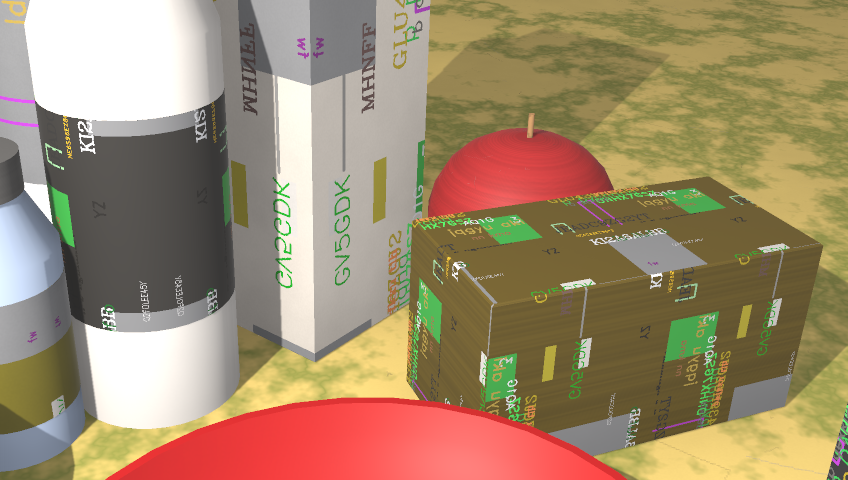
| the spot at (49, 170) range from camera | 32 cm. |
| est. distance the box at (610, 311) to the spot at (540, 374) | 3 cm. |
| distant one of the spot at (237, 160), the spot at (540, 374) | The spot at (237, 160). |
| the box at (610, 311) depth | 32 cm. |
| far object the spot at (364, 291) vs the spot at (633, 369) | The spot at (364, 291). |
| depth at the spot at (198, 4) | 31 cm. |
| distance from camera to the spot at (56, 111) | 30 cm. |
